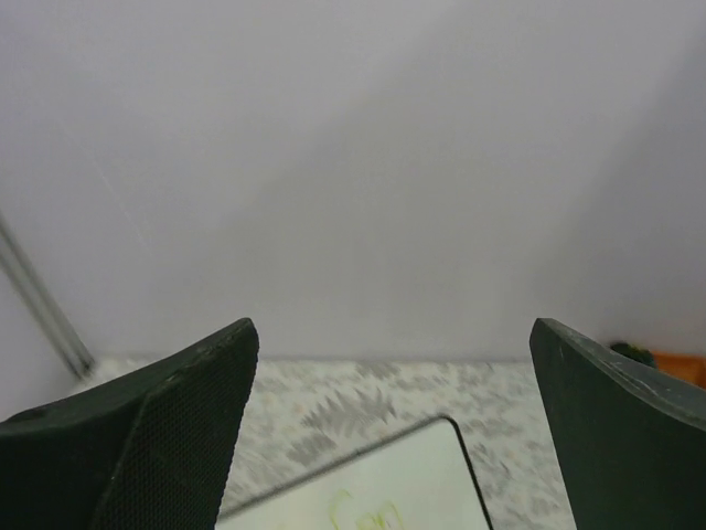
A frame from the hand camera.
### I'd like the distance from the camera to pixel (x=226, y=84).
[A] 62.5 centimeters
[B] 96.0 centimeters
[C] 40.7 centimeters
[A]

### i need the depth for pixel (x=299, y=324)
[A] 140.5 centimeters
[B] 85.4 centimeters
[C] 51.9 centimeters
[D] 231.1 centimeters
[B]

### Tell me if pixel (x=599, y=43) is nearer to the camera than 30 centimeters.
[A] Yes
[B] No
[B]

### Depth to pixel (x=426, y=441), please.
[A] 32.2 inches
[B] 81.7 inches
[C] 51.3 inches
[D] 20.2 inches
[D]

